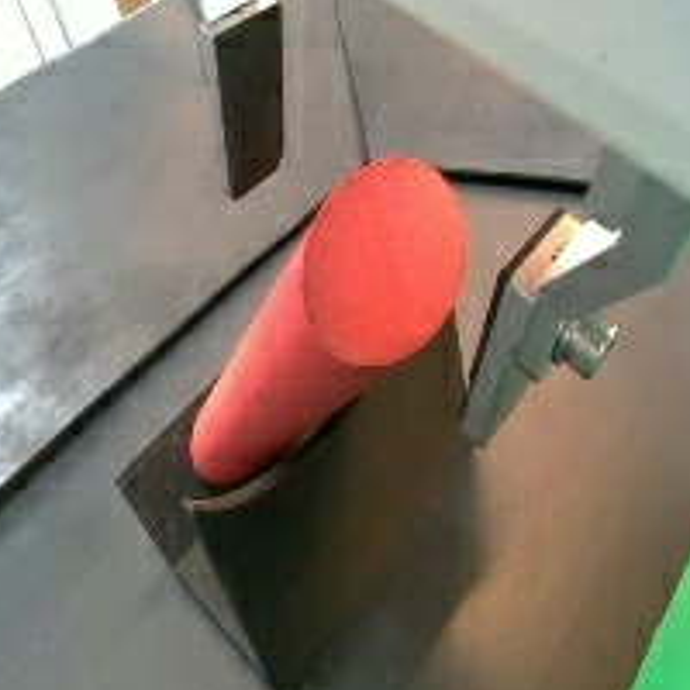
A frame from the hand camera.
Please report the distance between the lens and the surface at (602, 281).
[a] 9.9 centimetres
[b] 21.4 centimetres
[a]
How much farther into the scene does the surface at (384, 381) lie than the surface at (457, 219)?
[a] 5.2 centimetres
[b] 7.6 centimetres
[a]
Where along the depth axis is the surface at (674, 519), counting from the camera?
[a] 18.8 centimetres
[b] 37.0 centimetres
[a]
Depth to the surface at (308, 508), please.
[a] 8.3 centimetres
[b] 17.6 centimetres
[b]
Please tell me the depth of the surface at (595, 395) as seen from the camera.
[a] 14.0 centimetres
[b] 39.8 centimetres
[c] 23.6 centimetres
[c]
